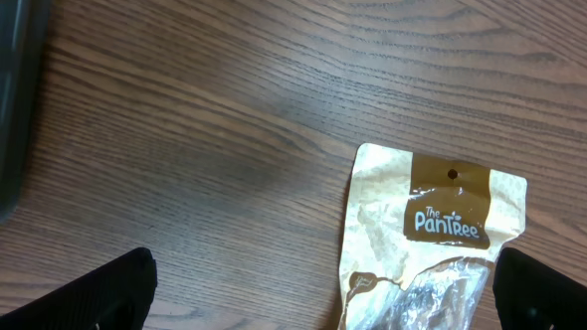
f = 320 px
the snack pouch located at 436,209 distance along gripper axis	141 millimeters.
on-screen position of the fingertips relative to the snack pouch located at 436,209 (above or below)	Below.
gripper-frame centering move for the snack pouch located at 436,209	94 millimeters to the right; 82 millimeters down.
